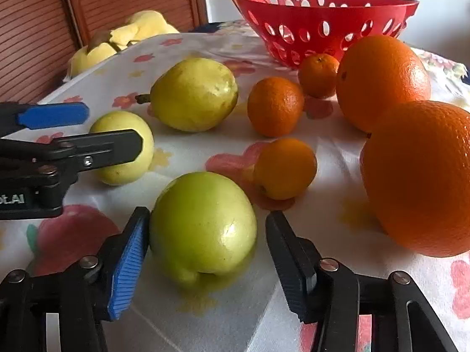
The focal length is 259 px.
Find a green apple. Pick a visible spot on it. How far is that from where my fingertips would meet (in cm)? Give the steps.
Where the fingertips would meet: pixel (211, 216), depth ≈ 12.9 cm
Green apple: pixel (203, 229), depth ≈ 9.5 cm
Ahead = object depth − fingertip depth = 9.5 − 12.9 = -3.4 cm
Right of the fingertips ≈ -0.3 cm
Down from the fingertips ≈ -0.5 cm
Total distance = √(ahead² + right² + down²) = √((-3.4)² + (-0.3)² + (-0.5)²) = 3.4 cm
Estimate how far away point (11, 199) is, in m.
0.079
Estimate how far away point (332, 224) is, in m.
0.132
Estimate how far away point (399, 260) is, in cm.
10.4
